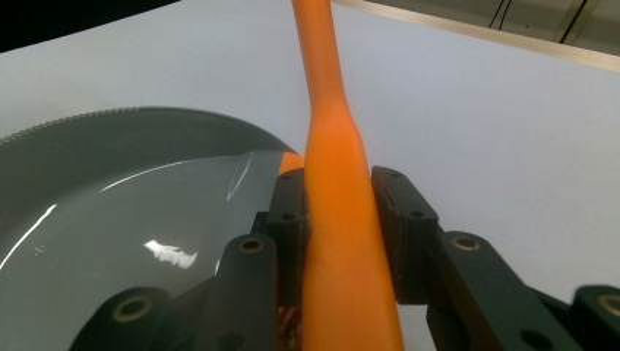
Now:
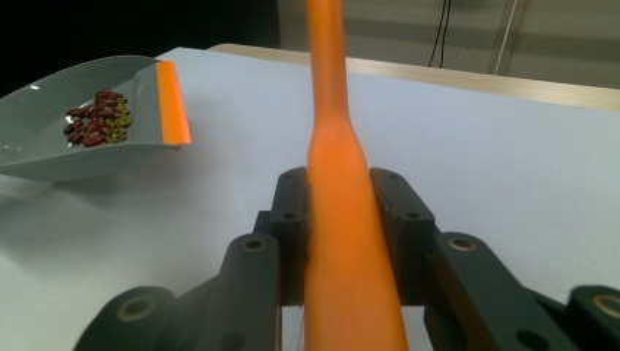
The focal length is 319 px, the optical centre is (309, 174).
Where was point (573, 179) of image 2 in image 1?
out of view
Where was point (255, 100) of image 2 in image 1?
[354, 54]
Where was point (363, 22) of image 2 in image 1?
out of view
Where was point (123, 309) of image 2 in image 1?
on the gripper
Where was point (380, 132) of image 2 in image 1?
[529, 115]
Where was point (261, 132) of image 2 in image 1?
[375, 95]
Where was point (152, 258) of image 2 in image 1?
hidden
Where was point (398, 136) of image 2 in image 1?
[554, 123]
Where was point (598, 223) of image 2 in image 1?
out of view
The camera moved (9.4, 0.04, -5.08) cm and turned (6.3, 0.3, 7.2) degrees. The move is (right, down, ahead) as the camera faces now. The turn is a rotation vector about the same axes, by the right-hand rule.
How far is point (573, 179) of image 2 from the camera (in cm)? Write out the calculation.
In image 1: out of view, so can't triangulate
Estimated depth ≈ 22.4 cm
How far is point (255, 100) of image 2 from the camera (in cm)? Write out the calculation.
In image 1: (354, 54)
Lens distortion: small
Corrected for the turn = (354, 54) rotated by (-6.3, -0.3, -7.2) degrees = (338, 88)
Disparity in x = 338 - 255 = 83 px
Pixels from centre = 338 - 309 = 29 px
Depth = (focal length * move right - pixels from centre * move ahead) / disparity = (319 * 9.4 - 29 * (-5.08)) / 83 = (2998.6 - (-147.32)) / 83 = 3145.92 / 83 = 37.9 cm
